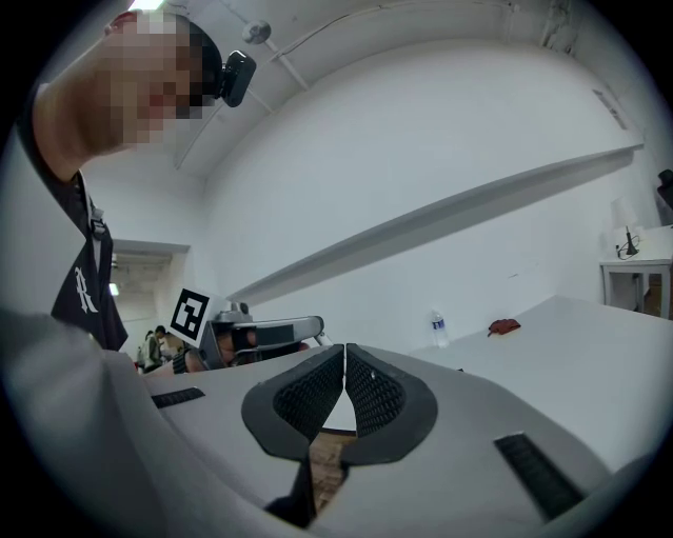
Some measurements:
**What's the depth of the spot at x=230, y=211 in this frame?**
118.2 cm

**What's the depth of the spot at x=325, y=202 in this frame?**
80.2 cm

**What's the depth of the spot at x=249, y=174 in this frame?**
109.8 cm

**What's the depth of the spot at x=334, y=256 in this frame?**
92.3 cm

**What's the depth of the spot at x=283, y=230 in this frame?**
91.6 cm

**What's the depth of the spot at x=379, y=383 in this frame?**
6.8 cm

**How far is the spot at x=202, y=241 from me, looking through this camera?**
131.7 cm

